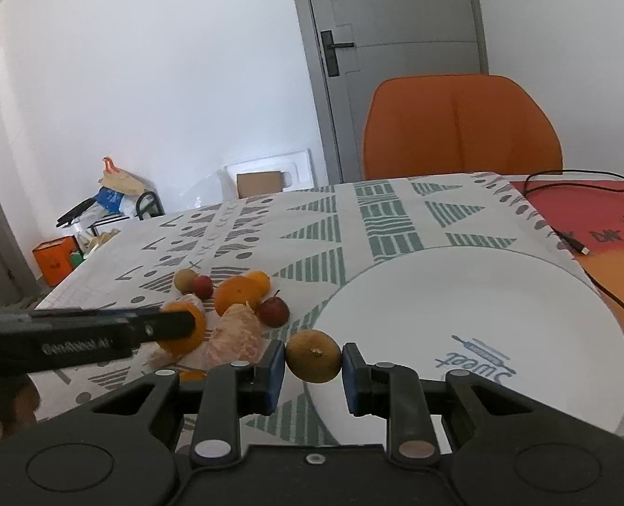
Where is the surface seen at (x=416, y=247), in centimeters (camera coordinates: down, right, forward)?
(-0.6, 10.9, 35.3)

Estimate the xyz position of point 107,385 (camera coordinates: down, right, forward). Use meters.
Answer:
(0.115, -0.180, 0.251)

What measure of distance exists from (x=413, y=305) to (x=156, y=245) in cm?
40.2

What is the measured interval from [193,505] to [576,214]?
1.636 feet

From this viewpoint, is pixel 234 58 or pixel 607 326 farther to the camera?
pixel 234 58

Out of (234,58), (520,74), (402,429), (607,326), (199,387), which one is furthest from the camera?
(234,58)

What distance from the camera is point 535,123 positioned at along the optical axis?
2.087 ft

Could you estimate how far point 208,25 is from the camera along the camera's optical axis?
1.427 m

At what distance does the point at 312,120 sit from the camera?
1.647 meters

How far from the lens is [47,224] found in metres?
2.066

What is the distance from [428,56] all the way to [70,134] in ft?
6.967

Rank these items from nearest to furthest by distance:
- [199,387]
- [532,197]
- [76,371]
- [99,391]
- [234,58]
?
[199,387], [99,391], [76,371], [532,197], [234,58]

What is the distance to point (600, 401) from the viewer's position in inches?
4.99

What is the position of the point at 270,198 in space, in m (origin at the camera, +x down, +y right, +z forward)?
(-0.090, -0.069, 0.563)

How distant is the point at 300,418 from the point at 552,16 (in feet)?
4.281

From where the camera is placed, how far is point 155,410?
6.7 cm

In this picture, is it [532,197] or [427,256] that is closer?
[427,256]

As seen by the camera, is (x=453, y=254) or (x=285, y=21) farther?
(x=285, y=21)

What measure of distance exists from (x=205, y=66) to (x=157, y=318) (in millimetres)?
1753

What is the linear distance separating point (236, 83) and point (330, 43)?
50.5 centimetres

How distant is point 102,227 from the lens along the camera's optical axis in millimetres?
1877

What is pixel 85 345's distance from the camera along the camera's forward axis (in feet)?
0.412

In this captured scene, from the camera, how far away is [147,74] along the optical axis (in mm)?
1558
